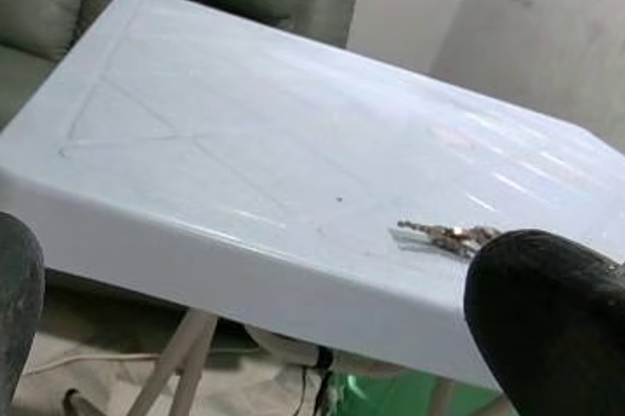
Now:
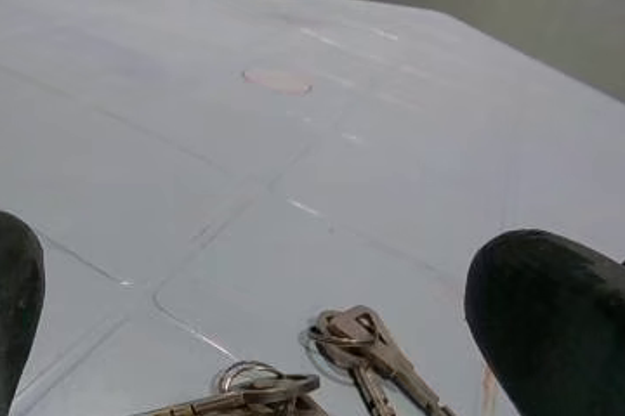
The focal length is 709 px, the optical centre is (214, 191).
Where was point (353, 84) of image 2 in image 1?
[503, 151]
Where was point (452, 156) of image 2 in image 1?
[566, 201]
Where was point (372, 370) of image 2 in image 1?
hidden
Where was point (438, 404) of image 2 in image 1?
hidden
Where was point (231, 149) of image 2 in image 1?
[427, 162]
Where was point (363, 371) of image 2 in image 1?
hidden
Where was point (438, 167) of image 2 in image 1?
[555, 202]
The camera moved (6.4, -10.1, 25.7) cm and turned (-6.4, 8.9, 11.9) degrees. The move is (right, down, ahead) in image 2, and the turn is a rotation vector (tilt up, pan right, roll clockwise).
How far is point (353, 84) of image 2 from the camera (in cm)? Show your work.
Same point in image 1: (503, 151)
Lens distortion: small
Corrected for the turn = (503, 151) rotated by (6.4, -8.9, -11.9) degrees = (364, 29)
Disparity in y = 29 - 84 = -55 px
Pixels from centre = 29 - 191 = -162 px
Depth = (focal length × move down - pixels from centre × move ahead) / disparity = (709 × (-10.1) - (-162) × 25.7) / (-55) = (-7160.9 - (-4163.4)) / (-55) = -2997.5 / (-55) = 54.5 cm
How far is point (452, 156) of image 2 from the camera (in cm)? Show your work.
Same point in image 1: (566, 201)
Lens distortion: small
Corrected for the turn = (566, 201) rotated by (6.4, -8.9, -11.9) degrees = (428, 66)
Disparity in y = 66 - 156 = -90 px
Pixels from centre = 66 - 191 = -125 px
Depth = (focal length × move down - pixels from centre × move ahead) / disparity = (709 × (-10.1) - (-125) × 25.7) / (-90) = (-7160.9 - (-3212.5)) / (-90) = -3948.4 / (-90) = 43.9 cm
